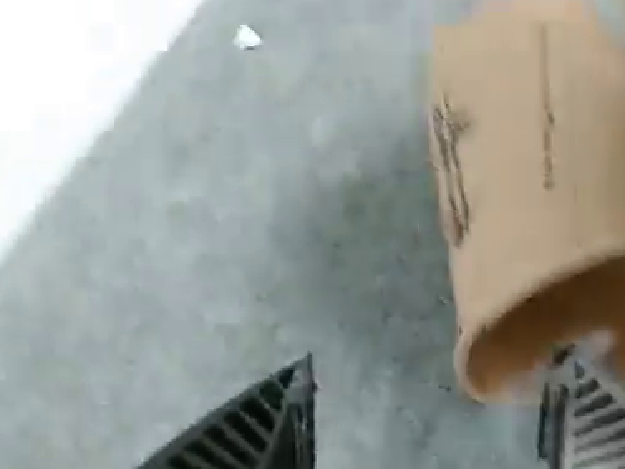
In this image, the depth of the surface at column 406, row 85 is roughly 9.9 inches.
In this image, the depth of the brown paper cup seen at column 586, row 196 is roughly 5.5 inches.
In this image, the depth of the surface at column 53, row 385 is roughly 12.4 inches.
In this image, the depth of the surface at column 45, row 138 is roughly 13.9 inches.
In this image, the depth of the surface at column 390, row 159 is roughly 9.6 inches.
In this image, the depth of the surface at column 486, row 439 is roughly 7.8 inches.
